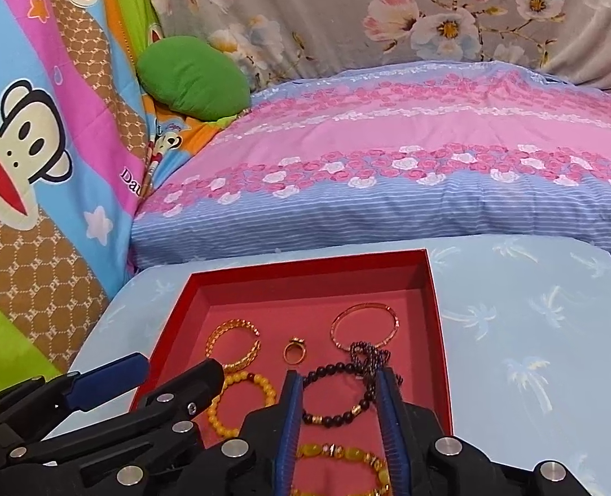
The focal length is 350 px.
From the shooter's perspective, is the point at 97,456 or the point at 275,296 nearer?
the point at 97,456

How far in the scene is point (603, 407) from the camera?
0.563 feet

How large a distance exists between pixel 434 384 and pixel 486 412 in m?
0.05

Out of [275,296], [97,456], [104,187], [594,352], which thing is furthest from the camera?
[104,187]

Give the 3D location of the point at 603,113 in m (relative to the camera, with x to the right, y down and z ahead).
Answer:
(0.718, -0.375, 0.586)

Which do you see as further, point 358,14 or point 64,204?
point 358,14

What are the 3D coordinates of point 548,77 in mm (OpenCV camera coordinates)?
(729, -572, 805)

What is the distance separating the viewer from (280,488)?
0.206 feet

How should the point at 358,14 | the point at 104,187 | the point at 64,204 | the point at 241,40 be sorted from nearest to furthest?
1. the point at 64,204
2. the point at 104,187
3. the point at 358,14
4. the point at 241,40

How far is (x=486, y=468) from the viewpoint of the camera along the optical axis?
5.9cm

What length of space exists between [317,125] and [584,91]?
0.82 metres

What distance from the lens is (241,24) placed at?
0.95 metres

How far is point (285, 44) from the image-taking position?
100.7 centimetres

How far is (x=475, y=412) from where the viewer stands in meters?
0.21

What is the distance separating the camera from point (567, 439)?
0.17 meters

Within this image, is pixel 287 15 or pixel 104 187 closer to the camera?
pixel 104 187

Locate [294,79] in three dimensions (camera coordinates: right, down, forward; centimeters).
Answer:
(-4.8, -57.8, 109.9)

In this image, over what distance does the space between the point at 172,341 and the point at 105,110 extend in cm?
48.6

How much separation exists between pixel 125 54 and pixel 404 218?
76.9cm

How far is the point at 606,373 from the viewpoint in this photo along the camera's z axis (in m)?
0.19

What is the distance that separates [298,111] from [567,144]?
0.60m

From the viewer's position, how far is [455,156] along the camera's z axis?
46.9 cm
